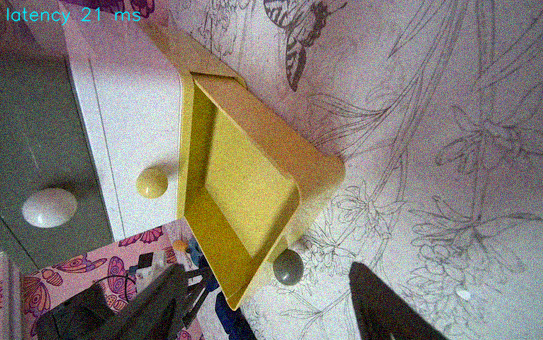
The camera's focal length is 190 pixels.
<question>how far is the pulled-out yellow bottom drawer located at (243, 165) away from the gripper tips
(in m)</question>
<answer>0.157</answer>
